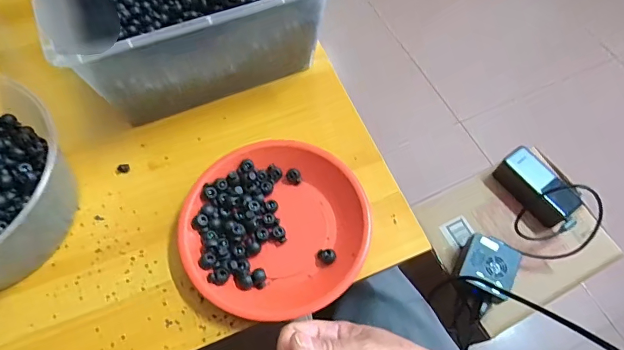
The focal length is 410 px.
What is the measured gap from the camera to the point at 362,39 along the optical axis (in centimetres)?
163.2

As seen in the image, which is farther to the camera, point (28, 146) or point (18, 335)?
point (28, 146)

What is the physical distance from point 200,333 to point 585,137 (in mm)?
1493

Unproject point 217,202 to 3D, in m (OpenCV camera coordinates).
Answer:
(-0.102, 0.030, 0.456)

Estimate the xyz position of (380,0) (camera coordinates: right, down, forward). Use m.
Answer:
(0.290, -0.739, 1.742)

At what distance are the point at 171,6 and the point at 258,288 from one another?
0.398 metres

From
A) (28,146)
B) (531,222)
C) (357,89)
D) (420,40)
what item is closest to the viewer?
(28,146)

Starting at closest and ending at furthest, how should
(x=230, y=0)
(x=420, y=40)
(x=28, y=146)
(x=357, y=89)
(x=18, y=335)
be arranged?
(x=18, y=335) → (x=28, y=146) → (x=230, y=0) → (x=357, y=89) → (x=420, y=40)

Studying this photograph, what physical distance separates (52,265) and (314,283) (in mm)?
272

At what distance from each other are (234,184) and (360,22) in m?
1.280

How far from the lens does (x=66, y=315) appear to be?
1.381ft

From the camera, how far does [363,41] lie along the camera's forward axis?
63.79 inches

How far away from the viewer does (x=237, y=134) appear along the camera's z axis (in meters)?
0.523

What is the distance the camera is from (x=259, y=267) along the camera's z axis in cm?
43.9

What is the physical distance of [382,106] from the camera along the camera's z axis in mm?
1656

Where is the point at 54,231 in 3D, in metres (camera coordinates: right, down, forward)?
(-0.258, 0.058, 0.432)

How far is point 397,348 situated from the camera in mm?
315

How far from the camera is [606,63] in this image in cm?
129.0

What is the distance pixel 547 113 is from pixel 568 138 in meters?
0.162

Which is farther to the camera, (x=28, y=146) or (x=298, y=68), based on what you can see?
(x=298, y=68)

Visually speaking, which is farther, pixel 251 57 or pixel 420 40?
pixel 420 40

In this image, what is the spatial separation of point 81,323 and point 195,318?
0.357 ft

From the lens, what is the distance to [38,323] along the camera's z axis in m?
0.419
